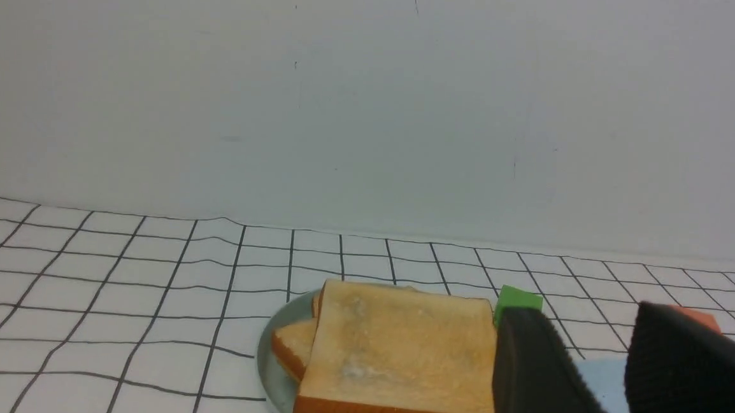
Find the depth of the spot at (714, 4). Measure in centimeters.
Its depth is about 53.7 centimeters.

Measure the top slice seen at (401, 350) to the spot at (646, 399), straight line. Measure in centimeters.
Around 24.1 centimeters.

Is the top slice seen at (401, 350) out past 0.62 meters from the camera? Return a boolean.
False

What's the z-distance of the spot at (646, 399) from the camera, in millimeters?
Roughly 108 millimeters from the viewpoint.

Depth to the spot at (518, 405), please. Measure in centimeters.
8.9 centimeters or so.

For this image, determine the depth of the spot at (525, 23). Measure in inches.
Estimated at 20.5 inches.

